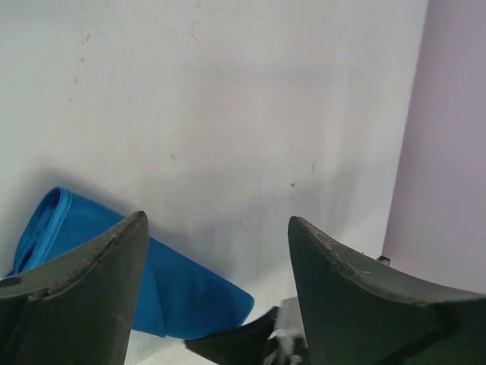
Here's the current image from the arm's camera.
Estimate the distance from the fingertips to the cloth seen at (193, 304).

about 217 mm

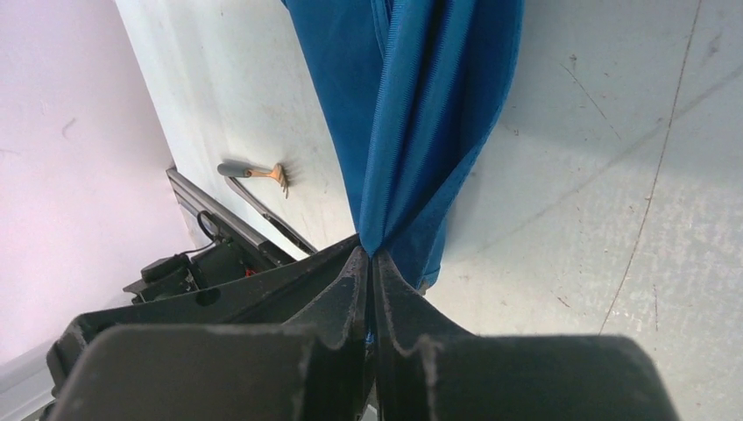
Estimate the distance from the fingertips to the fork seen at (228, 170).

about 341 mm

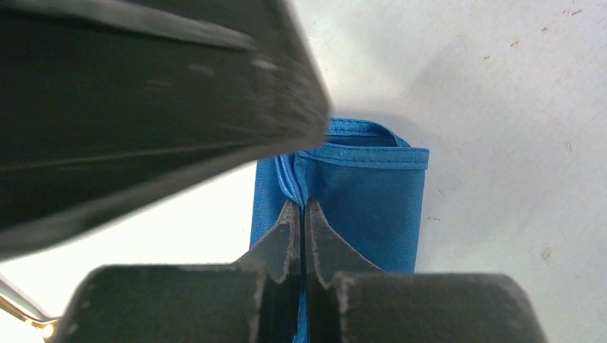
Estimate the distance from the fingertips to the cloth seen at (361, 174).

about 32 mm

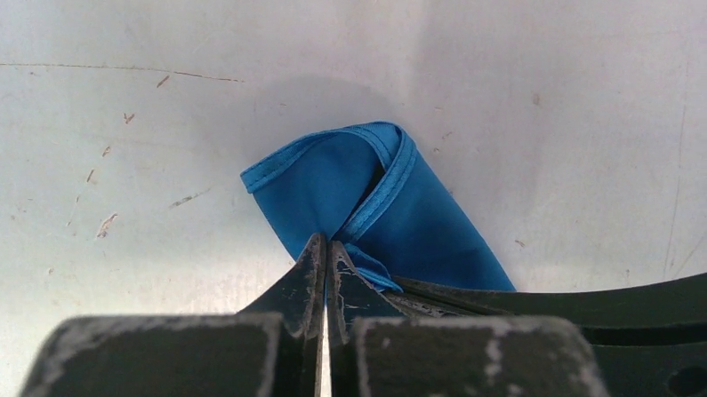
Estimate the distance from the fingertips to the cloth seen at (349, 186).

about 27 mm

